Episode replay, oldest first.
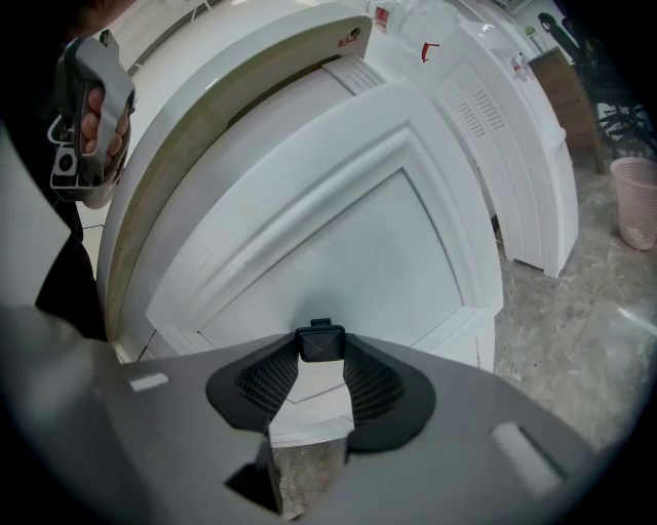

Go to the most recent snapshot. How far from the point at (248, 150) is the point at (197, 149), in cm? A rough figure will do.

6

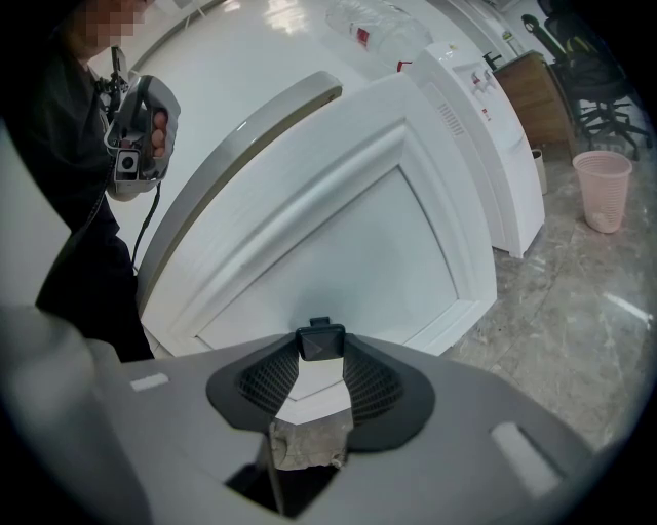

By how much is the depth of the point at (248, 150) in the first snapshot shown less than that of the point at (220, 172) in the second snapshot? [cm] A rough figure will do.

8

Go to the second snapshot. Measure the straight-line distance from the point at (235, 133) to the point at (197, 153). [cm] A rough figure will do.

7

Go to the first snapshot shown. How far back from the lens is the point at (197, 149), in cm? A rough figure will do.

10

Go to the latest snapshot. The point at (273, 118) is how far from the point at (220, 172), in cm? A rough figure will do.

12

